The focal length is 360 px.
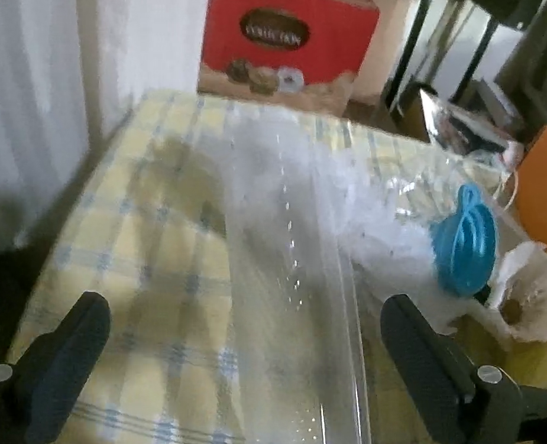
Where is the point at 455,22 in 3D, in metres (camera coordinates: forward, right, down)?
(0.867, 0.552, -0.574)

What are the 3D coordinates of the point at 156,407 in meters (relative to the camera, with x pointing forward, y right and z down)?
(0.167, -0.059, 0.098)

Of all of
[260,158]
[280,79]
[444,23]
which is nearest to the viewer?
[260,158]

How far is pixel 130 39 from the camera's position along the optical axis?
0.911ft

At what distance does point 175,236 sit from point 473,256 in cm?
19.7

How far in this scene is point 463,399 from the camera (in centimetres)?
6.7

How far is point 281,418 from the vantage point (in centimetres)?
17.7

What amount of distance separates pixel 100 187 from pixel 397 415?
0.252m

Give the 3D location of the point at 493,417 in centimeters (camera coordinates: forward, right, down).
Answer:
(5.8, 4.6, 4.1)

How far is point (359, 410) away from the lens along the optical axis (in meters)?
0.187

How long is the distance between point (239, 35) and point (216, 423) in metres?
0.554

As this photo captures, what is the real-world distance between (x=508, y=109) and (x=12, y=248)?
1.133m

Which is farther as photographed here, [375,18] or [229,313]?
[375,18]

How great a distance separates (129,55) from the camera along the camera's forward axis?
0.292 m

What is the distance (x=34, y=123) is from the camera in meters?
0.298

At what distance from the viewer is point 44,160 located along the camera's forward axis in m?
0.342

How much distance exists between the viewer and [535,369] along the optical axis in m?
0.166

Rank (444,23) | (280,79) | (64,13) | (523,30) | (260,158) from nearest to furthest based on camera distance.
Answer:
(260,158) → (64,13) → (280,79) → (523,30) → (444,23)

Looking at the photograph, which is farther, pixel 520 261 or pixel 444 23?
pixel 444 23

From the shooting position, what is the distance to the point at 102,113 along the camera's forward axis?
1.073 feet

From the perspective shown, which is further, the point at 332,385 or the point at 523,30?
the point at 523,30

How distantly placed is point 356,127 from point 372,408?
264 mm

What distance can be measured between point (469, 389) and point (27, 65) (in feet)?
1.190
